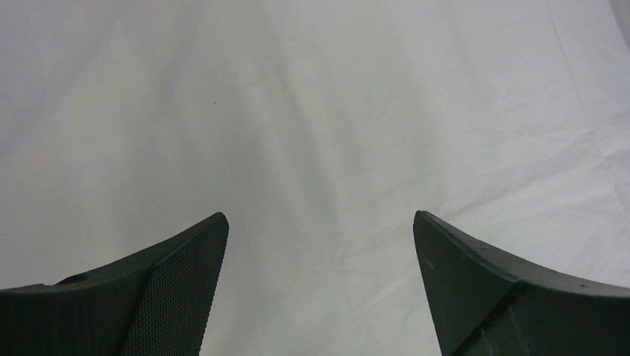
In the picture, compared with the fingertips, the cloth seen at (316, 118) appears higher.
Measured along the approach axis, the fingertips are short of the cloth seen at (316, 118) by 0.143 m.
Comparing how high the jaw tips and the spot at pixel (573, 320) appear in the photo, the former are higher.
